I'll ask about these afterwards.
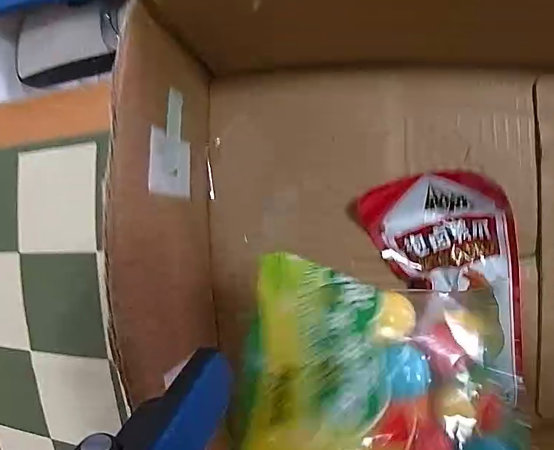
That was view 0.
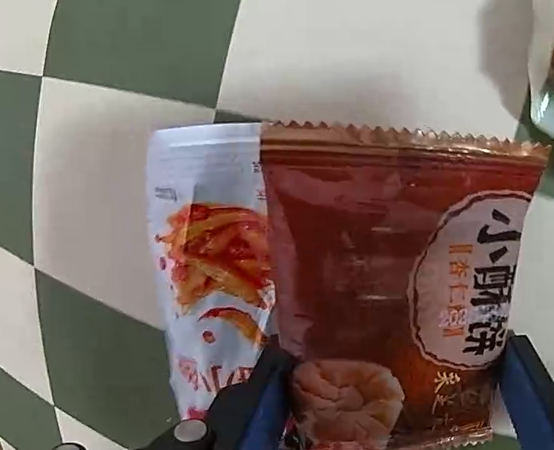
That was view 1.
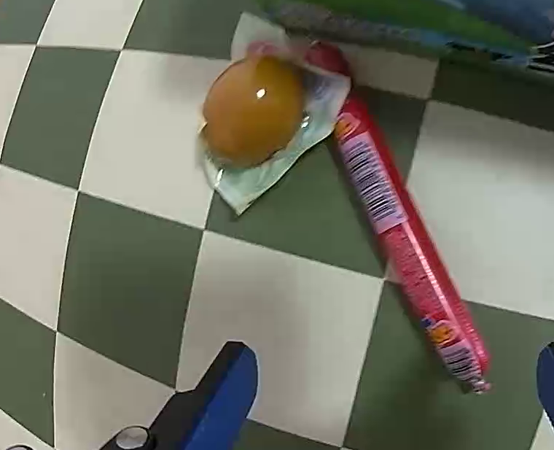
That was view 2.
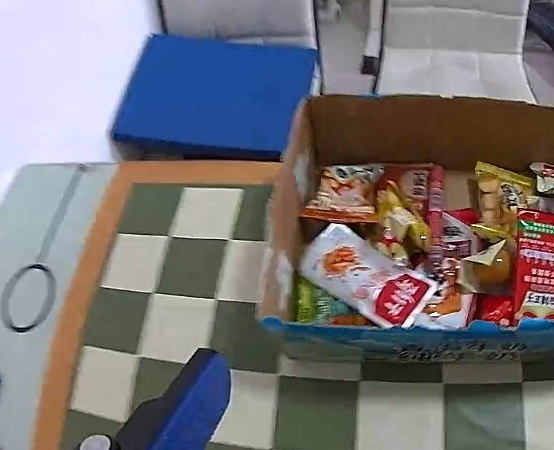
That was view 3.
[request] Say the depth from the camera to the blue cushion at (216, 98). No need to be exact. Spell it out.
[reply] Ninety-eight centimetres
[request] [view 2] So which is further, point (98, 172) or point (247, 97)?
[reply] Point (98, 172)
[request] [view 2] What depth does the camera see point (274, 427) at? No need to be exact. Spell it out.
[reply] Eighteen centimetres
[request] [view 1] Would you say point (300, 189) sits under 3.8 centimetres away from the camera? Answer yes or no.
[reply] No
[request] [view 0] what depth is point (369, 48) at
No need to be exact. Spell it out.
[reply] Twenty-two centimetres
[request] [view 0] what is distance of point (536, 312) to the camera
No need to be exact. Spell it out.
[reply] Twenty-three centimetres
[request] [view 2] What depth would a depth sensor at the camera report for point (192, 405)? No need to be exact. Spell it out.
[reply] Nine centimetres
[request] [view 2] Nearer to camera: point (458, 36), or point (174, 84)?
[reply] Point (458, 36)
